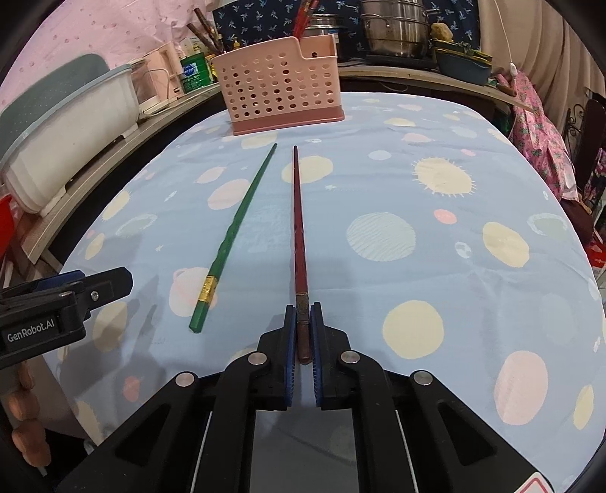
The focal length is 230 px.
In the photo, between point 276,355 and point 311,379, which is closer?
point 276,355

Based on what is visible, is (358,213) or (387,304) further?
(358,213)

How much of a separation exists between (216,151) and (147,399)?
1.069 feet

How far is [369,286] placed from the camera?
13.5 cm

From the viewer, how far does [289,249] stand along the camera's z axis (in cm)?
16.4

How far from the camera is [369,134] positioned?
26.3 centimetres

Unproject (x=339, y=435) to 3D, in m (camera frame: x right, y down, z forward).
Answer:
(0.016, 0.085, 0.086)

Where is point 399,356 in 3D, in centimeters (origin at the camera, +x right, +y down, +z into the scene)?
(4.9, 5.2, 10.5)

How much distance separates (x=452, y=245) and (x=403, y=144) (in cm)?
15.7

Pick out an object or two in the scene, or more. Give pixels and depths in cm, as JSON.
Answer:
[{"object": "red chopstick", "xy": [297, 212], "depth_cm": 18.1}, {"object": "green chopstick", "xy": [235, 231], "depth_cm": 18.3}, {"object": "utensil holder", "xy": [280, 91], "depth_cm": 28.3}]

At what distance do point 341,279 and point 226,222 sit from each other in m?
0.114

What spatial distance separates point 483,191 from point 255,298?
22.1cm

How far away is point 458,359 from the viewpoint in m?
0.096

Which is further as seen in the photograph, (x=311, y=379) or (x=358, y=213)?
(x=358, y=213)

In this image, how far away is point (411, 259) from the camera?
0.462 feet

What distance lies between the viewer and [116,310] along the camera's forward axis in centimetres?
15.4

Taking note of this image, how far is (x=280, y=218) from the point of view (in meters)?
0.186

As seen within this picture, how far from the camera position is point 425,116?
30.2cm
